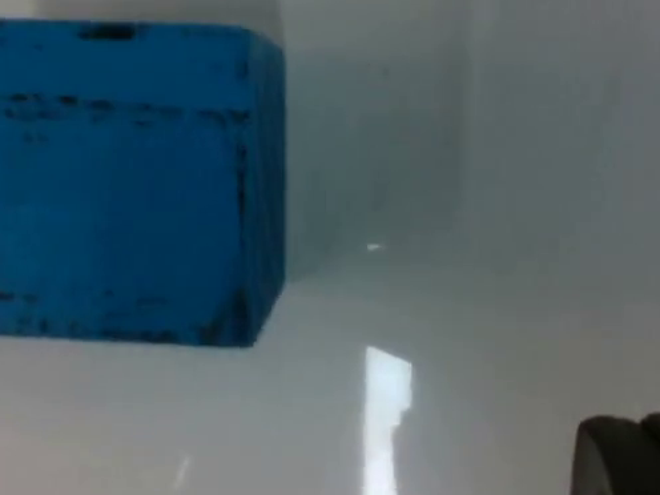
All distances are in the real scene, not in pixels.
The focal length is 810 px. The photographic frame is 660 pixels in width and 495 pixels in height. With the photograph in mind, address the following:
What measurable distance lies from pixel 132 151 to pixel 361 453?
96 mm

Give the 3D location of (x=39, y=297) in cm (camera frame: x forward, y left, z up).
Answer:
(14.1, 5.0, -0.9)

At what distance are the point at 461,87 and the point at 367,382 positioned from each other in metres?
0.07

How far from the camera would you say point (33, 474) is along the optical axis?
0.663 feet

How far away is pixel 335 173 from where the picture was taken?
0.616 feet

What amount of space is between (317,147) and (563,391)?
0.08 metres

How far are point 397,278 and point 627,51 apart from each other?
0.233 feet

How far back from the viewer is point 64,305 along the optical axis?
0.14 meters

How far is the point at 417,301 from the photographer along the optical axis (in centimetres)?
18.9

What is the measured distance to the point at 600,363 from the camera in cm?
18.7

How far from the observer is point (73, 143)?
5.40 inches

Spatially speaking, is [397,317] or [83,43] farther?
[397,317]

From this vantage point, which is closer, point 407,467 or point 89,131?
point 89,131

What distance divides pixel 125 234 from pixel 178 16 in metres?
0.07

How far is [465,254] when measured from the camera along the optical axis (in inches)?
7.37

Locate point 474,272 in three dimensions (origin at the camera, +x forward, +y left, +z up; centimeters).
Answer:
(18.7, -3.3, -0.6)

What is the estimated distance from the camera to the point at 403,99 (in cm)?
18.5

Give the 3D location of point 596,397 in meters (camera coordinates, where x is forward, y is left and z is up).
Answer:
(0.188, -0.061, -0.034)

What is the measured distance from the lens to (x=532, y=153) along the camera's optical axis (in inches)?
7.24

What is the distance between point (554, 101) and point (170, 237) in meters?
0.09
